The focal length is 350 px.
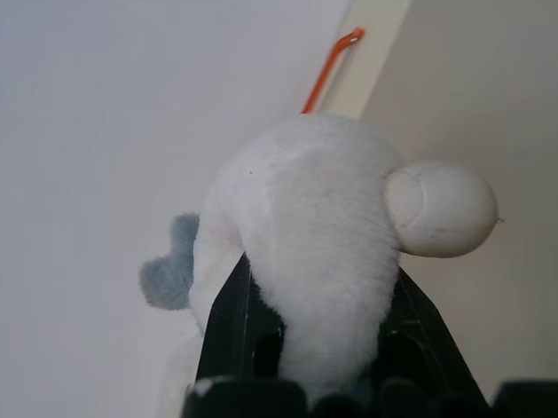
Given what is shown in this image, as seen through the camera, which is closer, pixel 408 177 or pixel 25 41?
pixel 408 177

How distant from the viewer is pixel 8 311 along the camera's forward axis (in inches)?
18.71

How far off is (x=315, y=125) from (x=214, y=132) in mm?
429

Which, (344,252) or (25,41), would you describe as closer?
(344,252)

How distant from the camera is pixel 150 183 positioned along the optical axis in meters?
0.48

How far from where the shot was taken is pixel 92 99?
1.435 feet

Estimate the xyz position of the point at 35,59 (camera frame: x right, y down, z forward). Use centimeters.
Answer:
(-28.9, -17.8, 41.3)

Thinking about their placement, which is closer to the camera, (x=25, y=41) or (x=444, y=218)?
(x=444, y=218)

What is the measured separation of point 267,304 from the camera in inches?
2.56

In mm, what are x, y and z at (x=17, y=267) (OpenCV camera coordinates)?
(-351, 79, 464)

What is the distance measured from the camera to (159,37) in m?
0.44

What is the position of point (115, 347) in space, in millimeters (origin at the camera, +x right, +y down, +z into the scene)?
(-245, 208, 520)

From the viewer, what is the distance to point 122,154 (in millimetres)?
462

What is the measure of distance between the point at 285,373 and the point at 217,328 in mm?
15

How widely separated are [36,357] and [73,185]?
0.855ft

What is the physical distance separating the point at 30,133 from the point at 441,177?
0.50 meters

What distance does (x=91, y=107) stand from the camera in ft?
1.44

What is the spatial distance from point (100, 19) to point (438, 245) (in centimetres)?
49.5

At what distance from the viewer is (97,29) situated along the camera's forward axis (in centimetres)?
42.3

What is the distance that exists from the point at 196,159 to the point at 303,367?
1.486 feet

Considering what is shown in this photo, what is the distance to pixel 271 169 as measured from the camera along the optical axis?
0.234 ft
